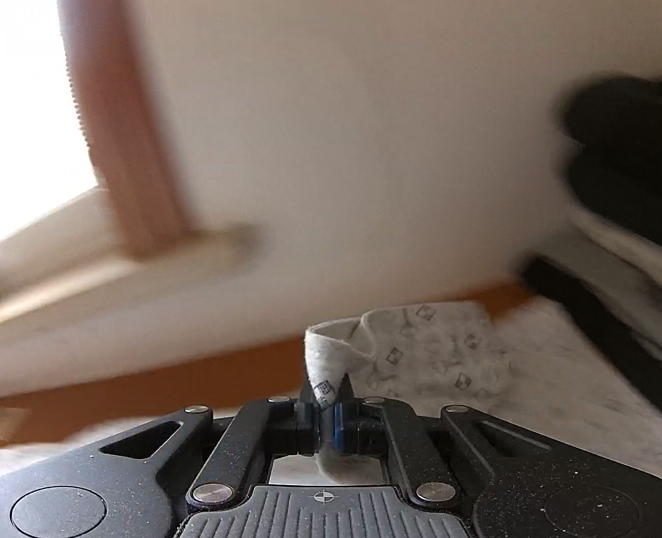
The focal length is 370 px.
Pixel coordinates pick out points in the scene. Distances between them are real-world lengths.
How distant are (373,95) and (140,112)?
0.585ft

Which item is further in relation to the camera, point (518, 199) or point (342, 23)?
point (518, 199)

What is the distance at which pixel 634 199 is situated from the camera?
236 millimetres

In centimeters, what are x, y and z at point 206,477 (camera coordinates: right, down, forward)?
(-2.2, 3.7, 5.8)

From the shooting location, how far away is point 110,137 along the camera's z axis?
0.256 m

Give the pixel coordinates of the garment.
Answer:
(444,359)

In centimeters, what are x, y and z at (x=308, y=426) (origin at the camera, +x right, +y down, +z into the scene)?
(-0.6, 4.0, 9.1)

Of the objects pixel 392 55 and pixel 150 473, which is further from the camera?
pixel 392 55

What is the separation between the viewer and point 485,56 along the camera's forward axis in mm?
259

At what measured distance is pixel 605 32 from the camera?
0.796ft

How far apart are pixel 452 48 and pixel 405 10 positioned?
4.7cm

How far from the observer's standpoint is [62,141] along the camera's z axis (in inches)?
14.63

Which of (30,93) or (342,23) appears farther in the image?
(30,93)

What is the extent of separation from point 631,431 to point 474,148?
0.776ft

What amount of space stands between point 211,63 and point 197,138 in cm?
6.1

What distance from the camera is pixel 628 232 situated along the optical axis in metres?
0.246

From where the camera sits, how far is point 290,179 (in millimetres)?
289

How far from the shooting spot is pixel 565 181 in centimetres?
29.9
